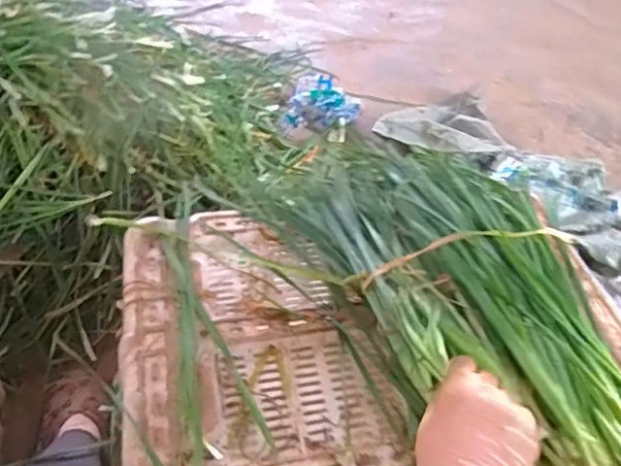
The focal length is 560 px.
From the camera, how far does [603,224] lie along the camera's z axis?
4.084ft

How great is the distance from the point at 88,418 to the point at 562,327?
0.66 m

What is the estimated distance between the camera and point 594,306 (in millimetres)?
695

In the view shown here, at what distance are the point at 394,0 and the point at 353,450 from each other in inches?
73.43

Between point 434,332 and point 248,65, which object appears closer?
point 434,332

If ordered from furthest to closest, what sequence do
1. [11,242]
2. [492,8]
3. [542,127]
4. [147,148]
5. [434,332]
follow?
[492,8], [542,127], [147,148], [11,242], [434,332]

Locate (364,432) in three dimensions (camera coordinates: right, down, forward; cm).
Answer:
(5.5, 20.2, 57.4)

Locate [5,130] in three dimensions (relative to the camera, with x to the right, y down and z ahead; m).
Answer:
(-0.531, -0.178, 0.986)

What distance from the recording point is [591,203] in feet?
4.31

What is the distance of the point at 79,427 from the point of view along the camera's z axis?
0.82m

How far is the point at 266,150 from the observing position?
4.522 feet

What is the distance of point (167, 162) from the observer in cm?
111.4

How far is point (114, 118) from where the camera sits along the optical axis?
41.05 inches

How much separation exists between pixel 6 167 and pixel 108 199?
0.17 m

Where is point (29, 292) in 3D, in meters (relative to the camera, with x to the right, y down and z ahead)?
(-0.487, 0.103, 0.987)

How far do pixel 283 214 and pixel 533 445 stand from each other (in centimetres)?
44.4

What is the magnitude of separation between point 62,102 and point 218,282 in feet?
1.86

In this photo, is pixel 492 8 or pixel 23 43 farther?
pixel 492 8

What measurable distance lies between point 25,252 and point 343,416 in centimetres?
69.4

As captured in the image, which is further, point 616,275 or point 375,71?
point 375,71

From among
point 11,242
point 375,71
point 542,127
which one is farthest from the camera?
point 375,71

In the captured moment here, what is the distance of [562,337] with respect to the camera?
582 mm

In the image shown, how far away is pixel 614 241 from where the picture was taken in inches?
47.34
